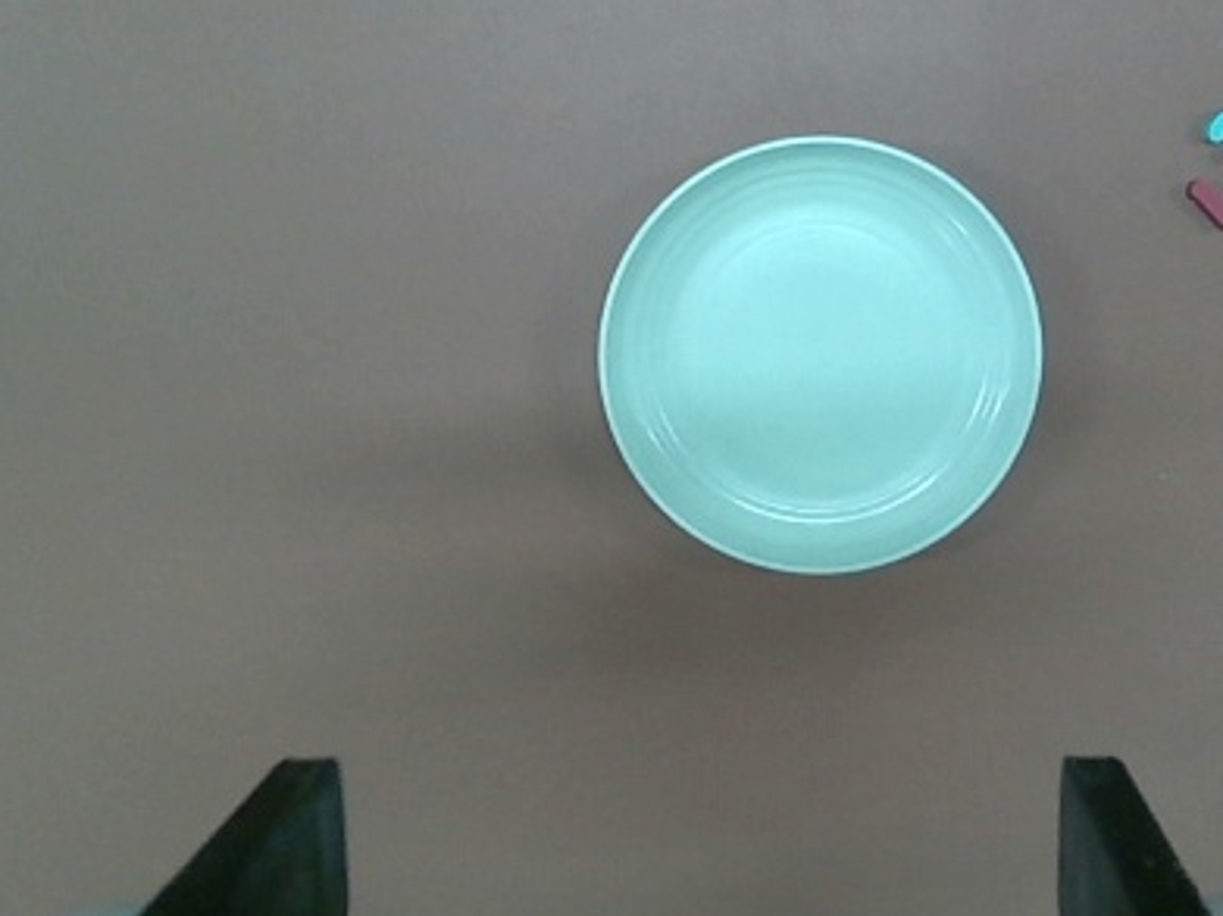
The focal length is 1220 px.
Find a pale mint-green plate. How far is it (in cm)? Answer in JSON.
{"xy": [817, 329], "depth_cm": 55.7}
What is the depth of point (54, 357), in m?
0.557
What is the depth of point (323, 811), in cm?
14.6
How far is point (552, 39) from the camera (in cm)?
54.2
